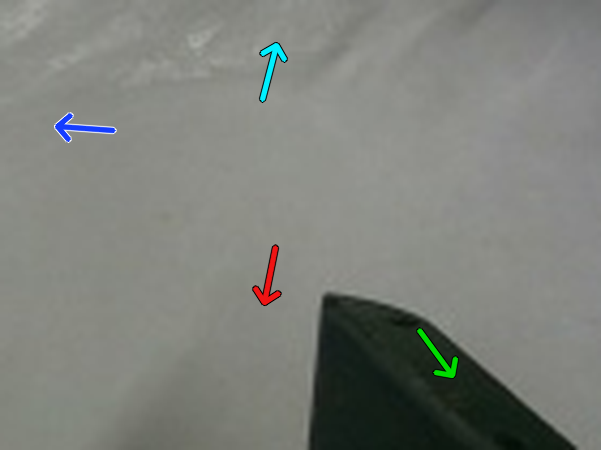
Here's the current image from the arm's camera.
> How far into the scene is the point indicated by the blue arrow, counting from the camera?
16.2 cm.
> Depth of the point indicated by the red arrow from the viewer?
14.9 cm.
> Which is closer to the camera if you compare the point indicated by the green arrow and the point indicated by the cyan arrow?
The point indicated by the green arrow.
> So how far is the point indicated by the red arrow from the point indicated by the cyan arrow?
5.1 cm.
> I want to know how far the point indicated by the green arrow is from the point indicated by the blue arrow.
10.1 cm.
